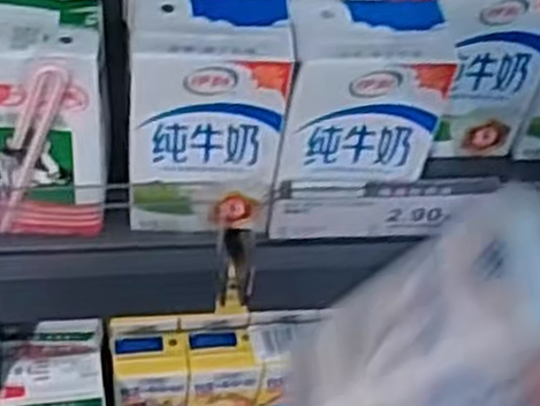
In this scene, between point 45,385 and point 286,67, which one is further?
point 45,385

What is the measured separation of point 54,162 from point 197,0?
91mm

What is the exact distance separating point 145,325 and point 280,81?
0.307 m

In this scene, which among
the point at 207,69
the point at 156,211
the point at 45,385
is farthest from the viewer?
the point at 45,385

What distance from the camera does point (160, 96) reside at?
0.369m

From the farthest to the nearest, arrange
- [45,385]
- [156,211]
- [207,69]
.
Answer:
[45,385] > [156,211] > [207,69]

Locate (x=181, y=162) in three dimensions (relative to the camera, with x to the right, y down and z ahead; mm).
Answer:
(-39, -18, 399)

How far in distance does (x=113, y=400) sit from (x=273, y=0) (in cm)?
33.8

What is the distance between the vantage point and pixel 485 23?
0.418m

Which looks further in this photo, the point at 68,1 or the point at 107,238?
the point at 107,238

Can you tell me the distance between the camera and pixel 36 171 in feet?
1.280

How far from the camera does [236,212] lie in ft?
1.401

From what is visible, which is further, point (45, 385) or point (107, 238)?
point (45, 385)

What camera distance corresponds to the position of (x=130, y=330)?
626 mm

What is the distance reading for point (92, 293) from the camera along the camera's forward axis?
601mm

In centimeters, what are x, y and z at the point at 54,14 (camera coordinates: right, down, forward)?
(-8.6, -7.5, 36.0)

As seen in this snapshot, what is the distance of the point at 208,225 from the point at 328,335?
134 millimetres

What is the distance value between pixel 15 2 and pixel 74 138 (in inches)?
2.36

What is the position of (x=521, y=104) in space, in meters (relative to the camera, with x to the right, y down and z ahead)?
(0.124, -0.049, 0.462)

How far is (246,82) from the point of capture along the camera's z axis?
0.366m

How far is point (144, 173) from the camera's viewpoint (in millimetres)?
402

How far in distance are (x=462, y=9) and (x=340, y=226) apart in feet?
0.365

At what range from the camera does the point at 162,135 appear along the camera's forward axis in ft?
1.267
